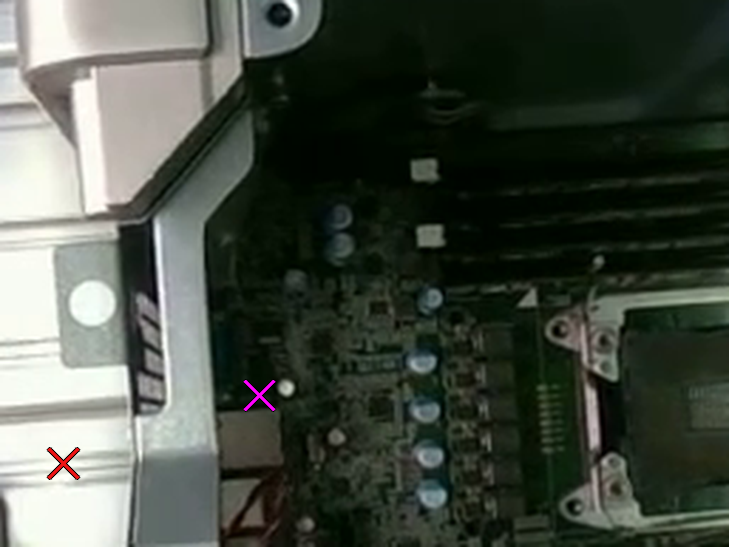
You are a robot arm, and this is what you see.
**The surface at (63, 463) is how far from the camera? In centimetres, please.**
Approximately 36.2cm

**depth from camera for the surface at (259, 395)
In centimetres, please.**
Approximately 34.8cm

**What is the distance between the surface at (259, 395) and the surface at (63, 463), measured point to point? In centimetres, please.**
Approximately 7.2cm

